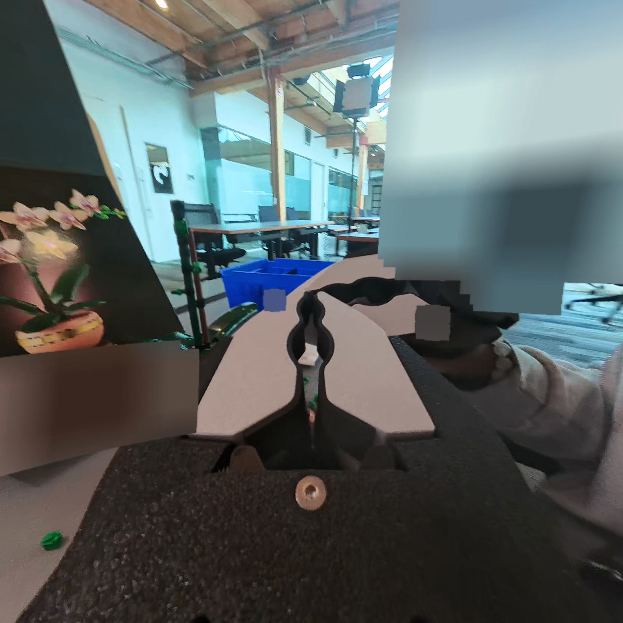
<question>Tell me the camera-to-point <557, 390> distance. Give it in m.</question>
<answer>0.222 m</answer>
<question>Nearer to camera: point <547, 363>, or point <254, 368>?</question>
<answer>Point <254, 368></answer>
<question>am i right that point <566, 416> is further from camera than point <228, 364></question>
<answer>Yes</answer>
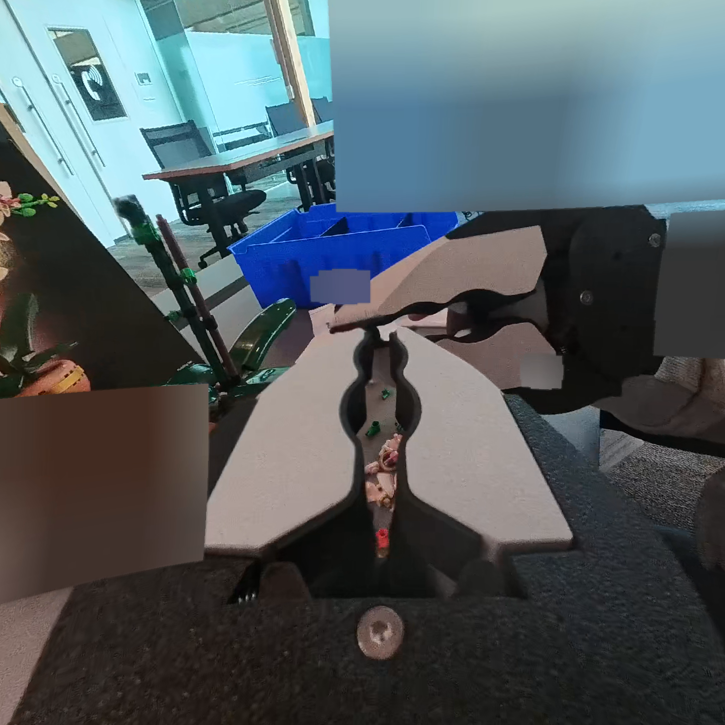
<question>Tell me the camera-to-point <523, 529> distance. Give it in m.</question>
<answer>0.065 m</answer>
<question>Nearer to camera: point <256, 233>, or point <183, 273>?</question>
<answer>Point <183, 273></answer>
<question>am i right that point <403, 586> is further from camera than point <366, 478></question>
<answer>No</answer>
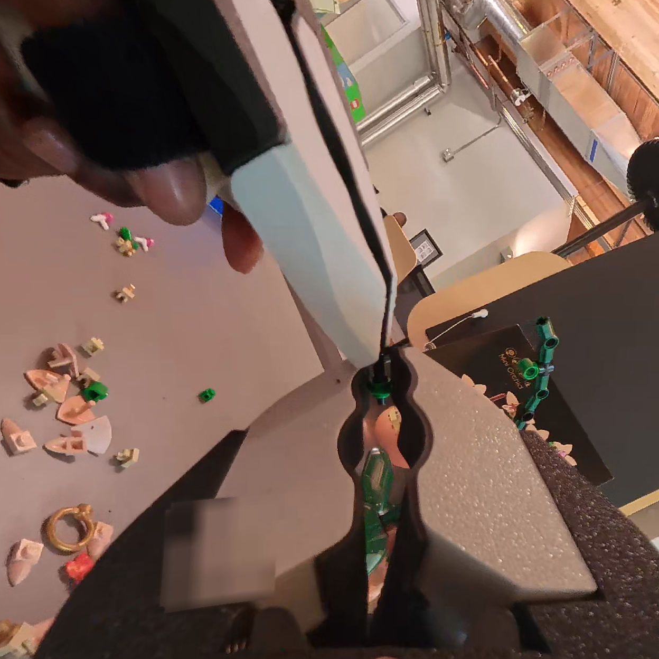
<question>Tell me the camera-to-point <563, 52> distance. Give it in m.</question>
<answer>3.533 m</answer>
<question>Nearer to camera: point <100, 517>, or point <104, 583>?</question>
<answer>Point <104, 583></answer>
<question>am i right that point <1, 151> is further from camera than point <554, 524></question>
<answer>Yes</answer>
